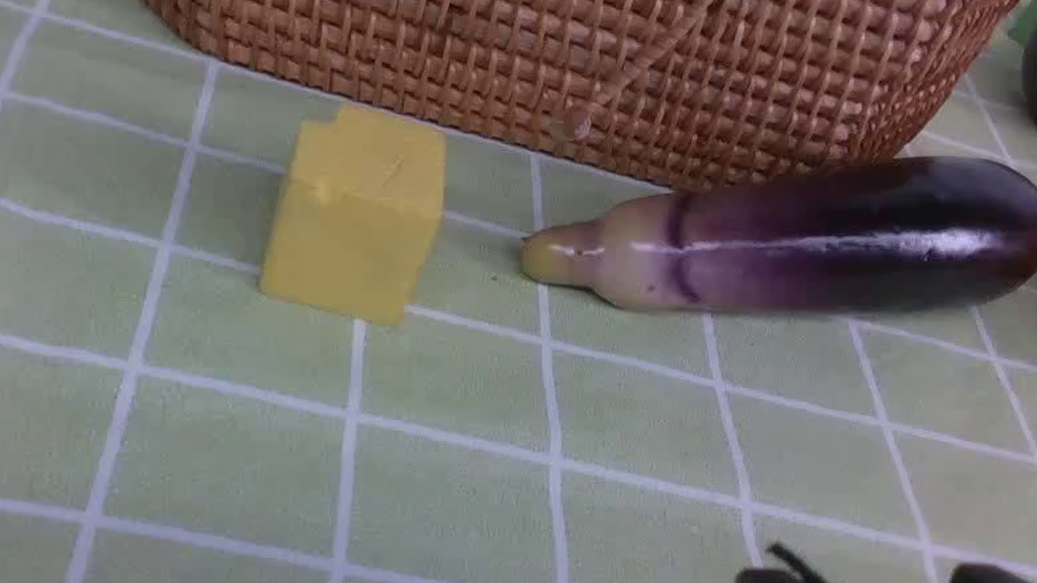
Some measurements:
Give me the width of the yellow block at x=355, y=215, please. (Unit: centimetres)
3.5 centimetres
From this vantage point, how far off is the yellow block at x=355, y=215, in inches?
10.2 inches
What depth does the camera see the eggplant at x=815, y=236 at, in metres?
0.304 metres
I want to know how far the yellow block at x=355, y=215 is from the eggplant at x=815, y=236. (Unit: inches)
4.8 inches
